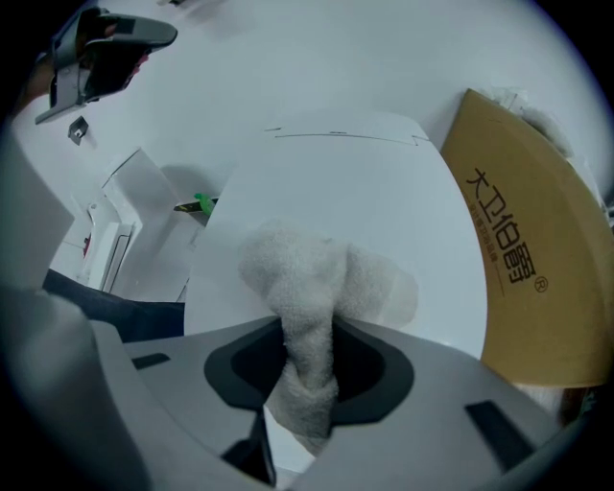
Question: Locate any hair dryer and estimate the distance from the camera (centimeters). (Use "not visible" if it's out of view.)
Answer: not visible

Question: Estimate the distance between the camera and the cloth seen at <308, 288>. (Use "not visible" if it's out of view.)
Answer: 10 cm

